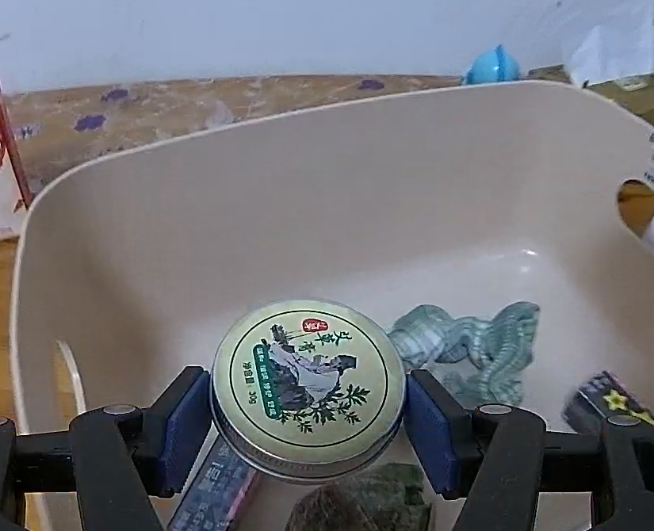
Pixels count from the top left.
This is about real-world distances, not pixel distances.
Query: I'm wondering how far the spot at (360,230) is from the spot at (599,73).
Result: about 0.276 meters
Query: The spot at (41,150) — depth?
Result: about 0.461 meters
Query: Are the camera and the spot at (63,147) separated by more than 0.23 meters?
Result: yes
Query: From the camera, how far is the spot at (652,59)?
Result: about 0.463 meters
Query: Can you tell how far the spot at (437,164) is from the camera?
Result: about 0.314 meters
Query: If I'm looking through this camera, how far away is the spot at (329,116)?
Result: about 0.270 meters
